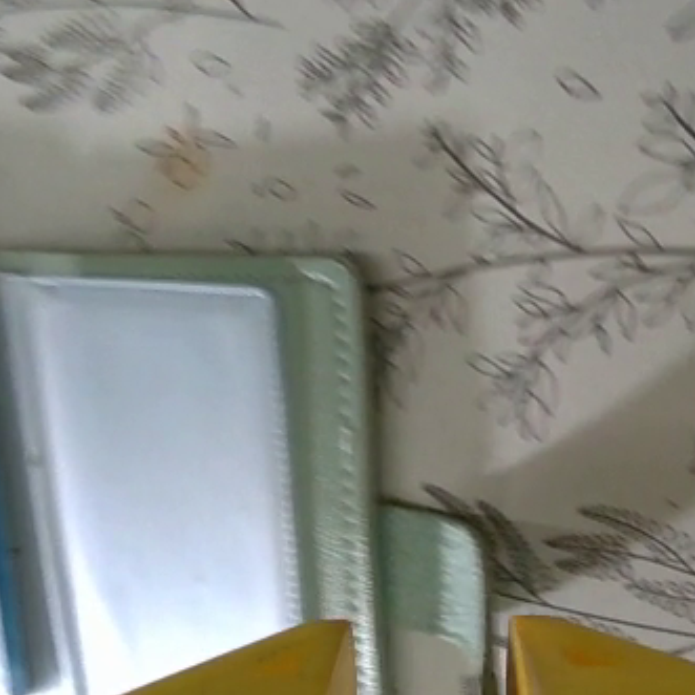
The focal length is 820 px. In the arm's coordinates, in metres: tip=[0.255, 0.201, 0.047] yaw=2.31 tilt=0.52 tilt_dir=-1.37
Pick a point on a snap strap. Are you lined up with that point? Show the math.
Snap strap: at (431, 588)
Spot straight below the gripper: (536, 536)
Gap right in the image ≈ -0.019 m
Gap up in the image ≈ -0.012 m
Image right, in the arm's axes = (cos(yaw), sin(yaw)) = (cos(2.31), sin(2.31)) = (-0.674, 0.739)
Image up, in the arm's axes = (-sin(yaw), cos(yaw)) = (-0.739, -0.674)
Move = gap right · image right + gap up · image up = -0.019 · (-0.674, 0.739) + (-0.012) · (-0.739, -0.674) = (0.022, -0.006) m
New position = tip + move = (0.255, 0.201) + (0.022, -0.006) = (0.277, 0.195) m
Length of the move = √(0.022² + (-0.006)²) = 0.023 m
Lined up (within 0.02 m)? 0.023 ≥ 0.02, so no
